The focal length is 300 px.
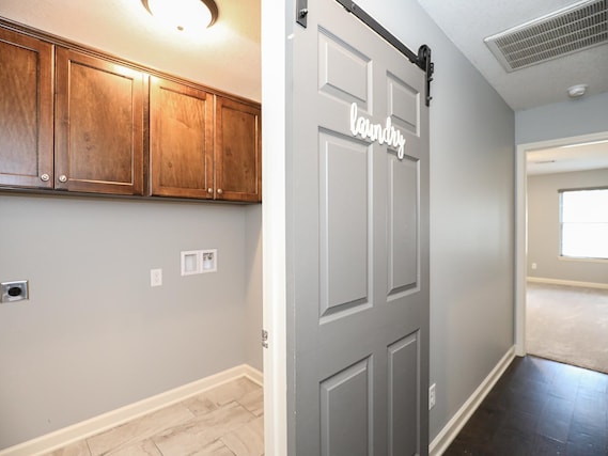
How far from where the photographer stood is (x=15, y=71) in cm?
149

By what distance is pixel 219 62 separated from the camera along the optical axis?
6.71ft

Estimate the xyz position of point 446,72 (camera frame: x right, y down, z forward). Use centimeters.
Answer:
(89, -98, 191)

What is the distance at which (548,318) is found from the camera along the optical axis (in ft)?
14.6

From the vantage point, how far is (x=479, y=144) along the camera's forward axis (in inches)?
94.5

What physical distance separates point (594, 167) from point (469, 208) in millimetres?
6276

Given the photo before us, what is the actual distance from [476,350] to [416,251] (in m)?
1.40

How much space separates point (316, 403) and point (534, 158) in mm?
6013

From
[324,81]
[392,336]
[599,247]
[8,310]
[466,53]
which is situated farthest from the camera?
[599,247]

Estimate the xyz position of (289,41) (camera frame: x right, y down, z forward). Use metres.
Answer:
(-0.05, -0.59, 0.96)

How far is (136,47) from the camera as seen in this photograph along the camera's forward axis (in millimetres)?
1866

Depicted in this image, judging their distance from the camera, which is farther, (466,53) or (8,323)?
(466,53)

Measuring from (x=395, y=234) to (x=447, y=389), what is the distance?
1244 mm

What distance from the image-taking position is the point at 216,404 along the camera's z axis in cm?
239

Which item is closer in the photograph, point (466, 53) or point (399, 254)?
point (399, 254)

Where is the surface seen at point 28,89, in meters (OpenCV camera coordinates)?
(-1.41, -0.71, 1.53)

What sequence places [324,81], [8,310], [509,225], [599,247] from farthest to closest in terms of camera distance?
[599,247] > [509,225] > [8,310] > [324,81]

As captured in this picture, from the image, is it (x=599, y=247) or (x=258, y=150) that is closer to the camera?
(x=258, y=150)

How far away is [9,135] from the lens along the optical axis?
149cm

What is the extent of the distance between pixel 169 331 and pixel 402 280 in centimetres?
190

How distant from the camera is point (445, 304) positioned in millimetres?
1904

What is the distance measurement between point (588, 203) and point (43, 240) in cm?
914

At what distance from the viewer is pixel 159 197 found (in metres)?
2.04
